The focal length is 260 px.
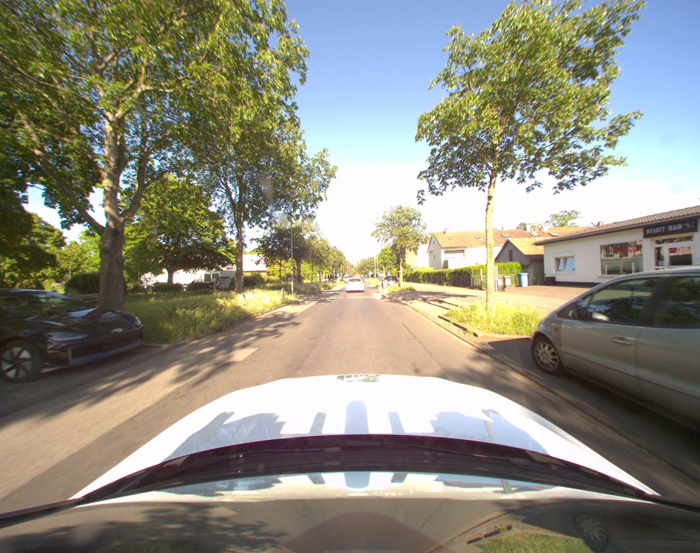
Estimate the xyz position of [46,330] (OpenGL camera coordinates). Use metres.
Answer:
(-5.05, -0.89, -4.28)

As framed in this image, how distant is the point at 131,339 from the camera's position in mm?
5372

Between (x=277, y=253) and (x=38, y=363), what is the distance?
19788 millimetres

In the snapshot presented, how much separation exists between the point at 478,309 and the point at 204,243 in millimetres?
24478

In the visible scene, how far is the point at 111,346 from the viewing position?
16.3ft

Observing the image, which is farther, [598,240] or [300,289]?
[300,289]

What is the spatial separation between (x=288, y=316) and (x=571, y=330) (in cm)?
910

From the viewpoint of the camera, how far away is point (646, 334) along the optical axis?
2.52 m

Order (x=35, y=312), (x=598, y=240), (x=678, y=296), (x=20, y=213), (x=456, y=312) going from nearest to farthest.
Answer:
(x=678, y=296) → (x=35, y=312) → (x=456, y=312) → (x=20, y=213) → (x=598, y=240)

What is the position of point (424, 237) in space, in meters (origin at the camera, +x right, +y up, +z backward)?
(6.86, 3.66, -25.92)

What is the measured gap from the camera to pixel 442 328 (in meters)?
7.63

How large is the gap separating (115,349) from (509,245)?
92.8 feet

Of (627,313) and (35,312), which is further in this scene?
(35,312)

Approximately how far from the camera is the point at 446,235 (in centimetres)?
4775

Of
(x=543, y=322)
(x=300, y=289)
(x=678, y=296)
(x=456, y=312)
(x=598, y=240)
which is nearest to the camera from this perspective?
(x=678, y=296)

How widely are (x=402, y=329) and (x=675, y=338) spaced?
546 cm

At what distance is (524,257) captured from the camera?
22.9m

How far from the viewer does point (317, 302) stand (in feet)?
54.7

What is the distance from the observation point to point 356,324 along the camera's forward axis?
831cm

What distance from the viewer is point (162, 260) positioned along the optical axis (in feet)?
77.7

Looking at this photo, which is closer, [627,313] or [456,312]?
[627,313]

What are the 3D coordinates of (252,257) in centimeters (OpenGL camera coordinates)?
(-2547, 439, -6511)

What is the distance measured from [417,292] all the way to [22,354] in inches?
772
